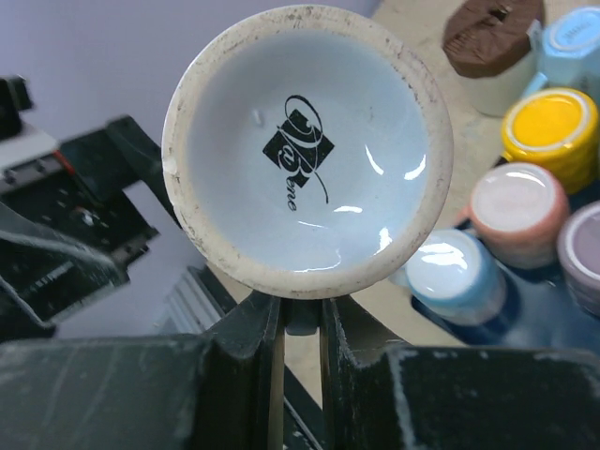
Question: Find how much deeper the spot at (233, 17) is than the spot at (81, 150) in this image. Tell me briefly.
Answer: Around 35.8 centimeters, I think.

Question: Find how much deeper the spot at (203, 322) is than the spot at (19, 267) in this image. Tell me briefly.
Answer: Around 47.7 centimeters, I think.

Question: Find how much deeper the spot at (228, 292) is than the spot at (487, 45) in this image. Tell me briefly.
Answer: Around 28.6 centimeters, I think.

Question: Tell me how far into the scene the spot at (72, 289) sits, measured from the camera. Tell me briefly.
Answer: The camera is 21.3 centimeters from the spot at (72, 289).

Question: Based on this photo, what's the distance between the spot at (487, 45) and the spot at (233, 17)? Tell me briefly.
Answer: Around 42.6 centimeters.

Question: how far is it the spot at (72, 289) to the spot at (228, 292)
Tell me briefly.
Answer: ~48.3 centimeters

